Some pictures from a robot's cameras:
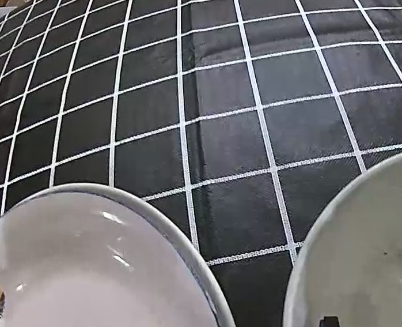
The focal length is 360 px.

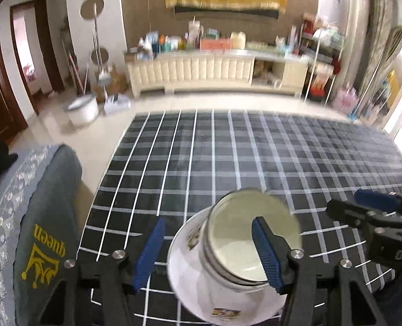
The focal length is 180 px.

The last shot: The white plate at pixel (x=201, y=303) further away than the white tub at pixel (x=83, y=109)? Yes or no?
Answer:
no
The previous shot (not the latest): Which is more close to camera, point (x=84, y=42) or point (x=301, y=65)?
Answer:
Point (x=301, y=65) is closest.
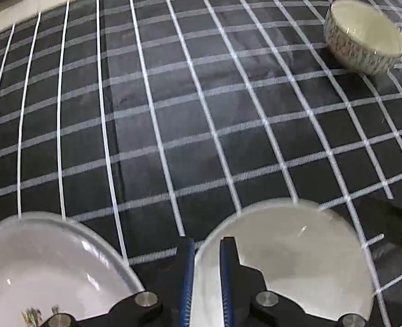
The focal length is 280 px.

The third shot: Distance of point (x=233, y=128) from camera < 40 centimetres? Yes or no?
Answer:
yes
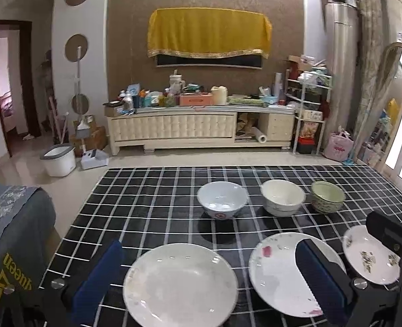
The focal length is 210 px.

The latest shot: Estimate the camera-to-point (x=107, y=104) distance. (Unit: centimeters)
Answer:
That's 163.1 centimetres.
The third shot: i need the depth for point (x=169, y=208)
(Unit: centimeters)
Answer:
Close to 23.2 centimetres.
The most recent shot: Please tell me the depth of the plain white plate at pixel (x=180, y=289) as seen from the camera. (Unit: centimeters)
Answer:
It's 29.1 centimetres away.
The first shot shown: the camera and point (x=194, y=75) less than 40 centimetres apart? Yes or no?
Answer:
yes
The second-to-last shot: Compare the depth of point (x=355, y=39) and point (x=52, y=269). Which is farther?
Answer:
Looks like point (x=355, y=39).
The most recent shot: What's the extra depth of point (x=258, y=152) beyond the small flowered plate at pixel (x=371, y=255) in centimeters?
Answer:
That's about 157.7 centimetres.
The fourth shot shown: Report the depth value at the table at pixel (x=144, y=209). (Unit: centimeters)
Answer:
It's roughly 49.4 centimetres from the lens.
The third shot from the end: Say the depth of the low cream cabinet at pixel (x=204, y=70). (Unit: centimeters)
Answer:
Approximately 146.7 centimetres.
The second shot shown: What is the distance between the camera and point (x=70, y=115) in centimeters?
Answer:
124.6 centimetres, roughly.
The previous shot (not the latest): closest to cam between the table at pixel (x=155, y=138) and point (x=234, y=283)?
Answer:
Point (x=234, y=283).
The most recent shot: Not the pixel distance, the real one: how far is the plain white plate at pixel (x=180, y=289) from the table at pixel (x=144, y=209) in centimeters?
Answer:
I'd say 24.8 centimetres.
